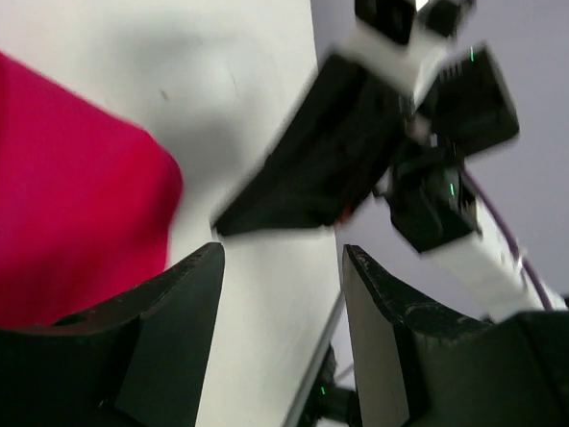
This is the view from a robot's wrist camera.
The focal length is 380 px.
What's the straight-line gap from fingertip to the red cloth at <87, 188> in m? Return JSON. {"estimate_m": 0.113}
